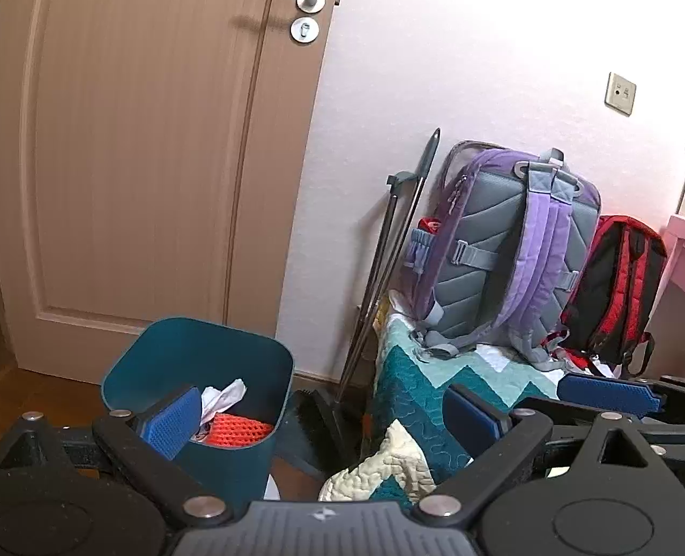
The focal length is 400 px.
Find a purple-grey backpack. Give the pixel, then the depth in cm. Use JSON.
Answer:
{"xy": [509, 252], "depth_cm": 70.9}

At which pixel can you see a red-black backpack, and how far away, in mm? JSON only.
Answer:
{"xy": [611, 284], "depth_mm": 830}

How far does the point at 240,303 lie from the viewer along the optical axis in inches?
36.23

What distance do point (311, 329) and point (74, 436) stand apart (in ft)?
3.280

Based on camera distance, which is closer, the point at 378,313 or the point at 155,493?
the point at 155,493

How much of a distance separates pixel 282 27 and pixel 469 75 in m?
0.415

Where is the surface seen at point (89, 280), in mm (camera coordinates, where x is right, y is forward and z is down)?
(-614, 842, 2)

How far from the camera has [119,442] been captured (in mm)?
75

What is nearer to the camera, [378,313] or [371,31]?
[371,31]

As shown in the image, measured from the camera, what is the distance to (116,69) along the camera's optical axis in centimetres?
65.9

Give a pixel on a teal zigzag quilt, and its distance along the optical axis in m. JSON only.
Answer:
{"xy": [424, 397], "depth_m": 0.655}

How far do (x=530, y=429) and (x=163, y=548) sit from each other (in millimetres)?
85

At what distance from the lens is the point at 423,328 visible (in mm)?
811

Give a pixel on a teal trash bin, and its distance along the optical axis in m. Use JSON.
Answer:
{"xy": [199, 365], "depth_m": 0.617}

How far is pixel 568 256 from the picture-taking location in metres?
0.714

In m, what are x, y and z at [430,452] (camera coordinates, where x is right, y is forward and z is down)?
(0.130, 0.541, 0.254)

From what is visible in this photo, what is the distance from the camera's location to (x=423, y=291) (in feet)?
2.673

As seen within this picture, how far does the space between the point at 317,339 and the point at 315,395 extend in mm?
152

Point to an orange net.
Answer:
(239, 427)

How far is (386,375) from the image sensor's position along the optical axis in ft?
2.350

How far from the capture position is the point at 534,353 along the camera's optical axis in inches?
32.05

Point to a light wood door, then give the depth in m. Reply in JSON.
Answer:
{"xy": [140, 150], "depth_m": 0.742}

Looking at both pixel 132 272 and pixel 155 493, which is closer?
pixel 155 493
